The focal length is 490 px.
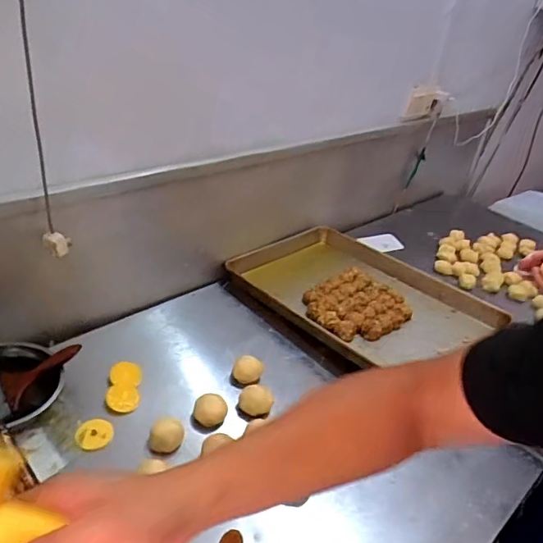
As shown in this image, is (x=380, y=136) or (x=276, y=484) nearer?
(x=276, y=484)

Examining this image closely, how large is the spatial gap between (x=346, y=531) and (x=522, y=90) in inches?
69.79

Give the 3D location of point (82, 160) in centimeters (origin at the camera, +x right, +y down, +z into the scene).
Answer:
(-32.1, -18.9, 83.5)

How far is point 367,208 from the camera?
1585mm

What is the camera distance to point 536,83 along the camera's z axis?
1.898 meters

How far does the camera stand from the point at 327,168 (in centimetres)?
132.6

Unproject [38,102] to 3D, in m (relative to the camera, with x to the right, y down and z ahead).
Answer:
(-0.347, -0.251, 0.732)

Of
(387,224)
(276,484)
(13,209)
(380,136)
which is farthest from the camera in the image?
(387,224)

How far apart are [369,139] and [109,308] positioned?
0.806 m

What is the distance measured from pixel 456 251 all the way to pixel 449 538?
0.856m

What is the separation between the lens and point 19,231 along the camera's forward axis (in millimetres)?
864

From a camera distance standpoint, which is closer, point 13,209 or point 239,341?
point 13,209

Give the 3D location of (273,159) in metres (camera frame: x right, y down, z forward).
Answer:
(0.005, -0.263, 1.153)

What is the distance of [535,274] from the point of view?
88.3 cm

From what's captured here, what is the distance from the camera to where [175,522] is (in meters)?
0.335

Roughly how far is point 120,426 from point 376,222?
3.613 ft

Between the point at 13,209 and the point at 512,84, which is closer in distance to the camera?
the point at 13,209

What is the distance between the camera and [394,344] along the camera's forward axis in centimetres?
105.8

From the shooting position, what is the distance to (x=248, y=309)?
1.118m

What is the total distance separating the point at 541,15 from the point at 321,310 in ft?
4.498

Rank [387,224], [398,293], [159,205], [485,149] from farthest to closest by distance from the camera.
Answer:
[485,149] > [387,224] > [398,293] > [159,205]

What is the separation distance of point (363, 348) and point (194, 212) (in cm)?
48.0

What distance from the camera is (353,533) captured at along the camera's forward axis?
0.729 metres
